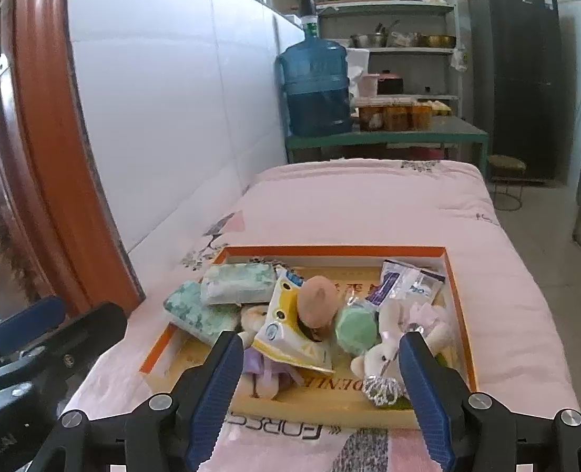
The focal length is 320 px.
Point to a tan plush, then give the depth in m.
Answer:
(319, 298), 0.287 m

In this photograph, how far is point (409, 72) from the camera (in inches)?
84.09

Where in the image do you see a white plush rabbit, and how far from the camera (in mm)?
(382, 351), 228 mm

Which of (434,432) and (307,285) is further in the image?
(307,285)

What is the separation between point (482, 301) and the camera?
322 millimetres

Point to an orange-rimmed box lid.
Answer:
[453, 301]

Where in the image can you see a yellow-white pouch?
(285, 330)

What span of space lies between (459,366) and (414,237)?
25.5cm

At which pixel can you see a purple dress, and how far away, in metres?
(264, 367), 0.265 metres

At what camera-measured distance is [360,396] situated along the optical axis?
0.25 metres

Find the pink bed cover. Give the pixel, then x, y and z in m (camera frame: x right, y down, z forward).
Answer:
(382,204), at (0.172, -0.061, 0.591)

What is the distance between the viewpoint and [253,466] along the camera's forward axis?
0.681 ft

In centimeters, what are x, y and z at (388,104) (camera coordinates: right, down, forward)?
(37.3, -52.2, 116.5)

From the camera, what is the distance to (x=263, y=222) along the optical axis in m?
0.59

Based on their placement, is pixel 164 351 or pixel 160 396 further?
pixel 164 351

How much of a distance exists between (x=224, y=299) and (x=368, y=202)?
1.243 feet

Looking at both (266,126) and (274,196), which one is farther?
(266,126)

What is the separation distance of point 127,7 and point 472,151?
2.40 m

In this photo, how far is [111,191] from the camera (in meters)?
0.39

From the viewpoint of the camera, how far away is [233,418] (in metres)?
0.25

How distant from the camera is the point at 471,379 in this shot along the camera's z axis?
213mm

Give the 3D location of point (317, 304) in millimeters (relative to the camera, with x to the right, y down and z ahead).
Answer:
(24, 61, 285)

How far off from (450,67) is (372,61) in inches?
23.55
